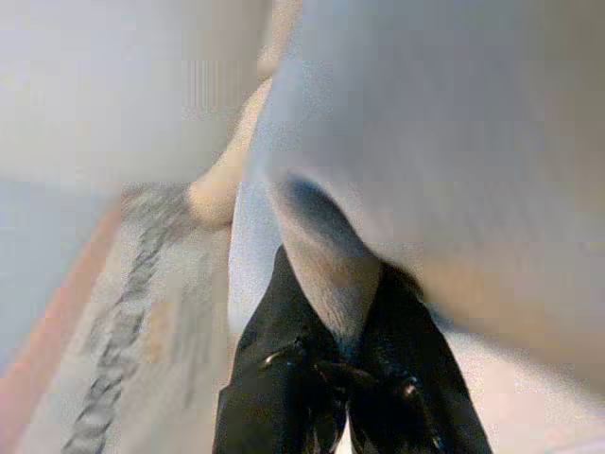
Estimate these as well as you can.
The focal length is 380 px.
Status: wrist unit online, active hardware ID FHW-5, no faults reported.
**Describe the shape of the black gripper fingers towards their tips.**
Tapered, narrowing upward

**Of the surface at (136, 107) and the surface at (342, 393), which sits deeper in the scene? Use a full sentence.**
Between the surface at (136, 107) and the surface at (342, 393), the more distant from the lens is the surface at (136, 107).

**Kindly provide the distance between the grey fabric at (326, 273) and the surface at (136, 107). Use cm. Use a full sentence.**
As the crow flies, the grey fabric at (326, 273) to the surface at (136, 107) is 90.6 cm.

**How much distance separates the camera from the grey fabric at (326, 273)? Use cm. Use a full sentence.**
The grey fabric at (326, 273) lies at roughly 6.2 cm from the camera.

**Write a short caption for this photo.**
Black gripper pinching pale, soft material

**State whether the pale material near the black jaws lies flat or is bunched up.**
It is bunched up into a fold between the jaws.

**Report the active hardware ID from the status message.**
The active hardware ID is FHW-5.

